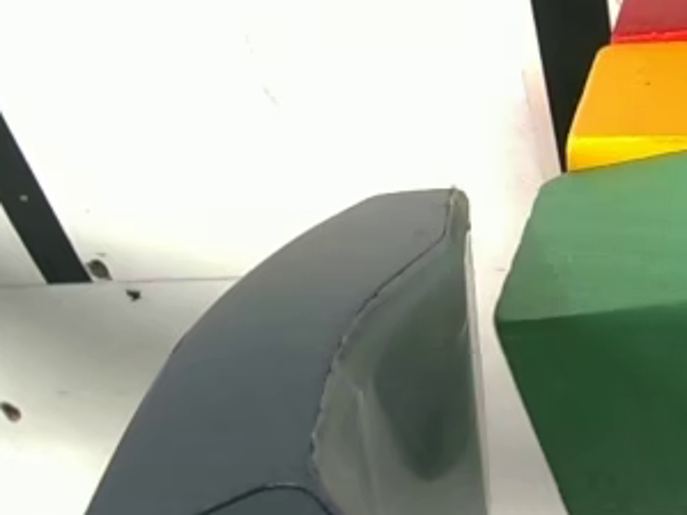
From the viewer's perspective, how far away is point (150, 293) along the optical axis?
0.315m

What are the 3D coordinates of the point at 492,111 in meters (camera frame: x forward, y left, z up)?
(0.231, -0.039, 0.038)

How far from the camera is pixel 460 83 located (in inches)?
9.05

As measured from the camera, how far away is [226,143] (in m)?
0.268

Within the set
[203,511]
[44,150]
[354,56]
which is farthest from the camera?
[44,150]

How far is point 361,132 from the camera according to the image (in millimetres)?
249

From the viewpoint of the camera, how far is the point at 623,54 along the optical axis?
0.542 feet

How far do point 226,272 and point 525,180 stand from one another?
0.107 meters

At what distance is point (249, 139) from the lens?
264 mm

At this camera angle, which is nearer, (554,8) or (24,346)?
(554,8)

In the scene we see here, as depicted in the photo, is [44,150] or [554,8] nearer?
[554,8]

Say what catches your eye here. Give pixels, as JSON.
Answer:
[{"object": "green cube", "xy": [674, 332]}]

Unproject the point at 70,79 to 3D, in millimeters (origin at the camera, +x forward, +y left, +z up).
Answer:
(275, 79, 52)

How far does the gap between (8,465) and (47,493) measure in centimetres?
2.1

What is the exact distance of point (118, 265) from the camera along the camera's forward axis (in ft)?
1.025

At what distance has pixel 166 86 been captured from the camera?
10.38 inches

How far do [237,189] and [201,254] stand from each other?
0.103 feet

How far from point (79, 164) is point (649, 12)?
0.609ft
